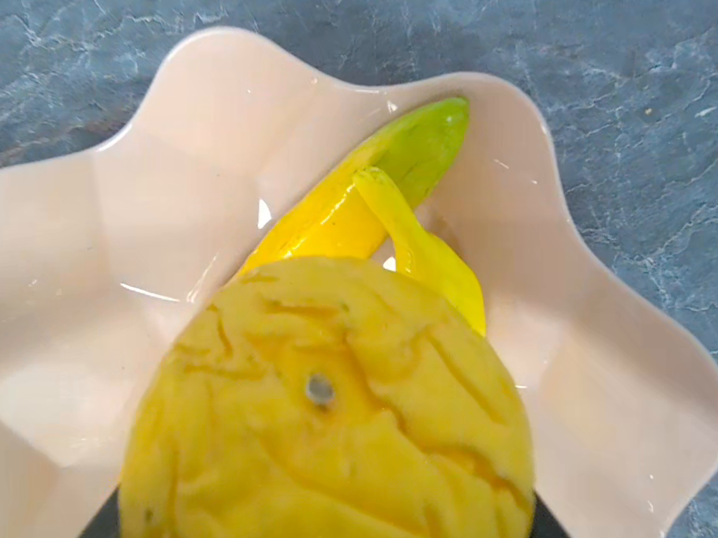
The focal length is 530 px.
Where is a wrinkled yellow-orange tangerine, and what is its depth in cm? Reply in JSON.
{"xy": [324, 503], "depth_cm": 6.7}
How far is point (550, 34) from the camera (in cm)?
24.2
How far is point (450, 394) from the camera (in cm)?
7.6
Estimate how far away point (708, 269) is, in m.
0.219
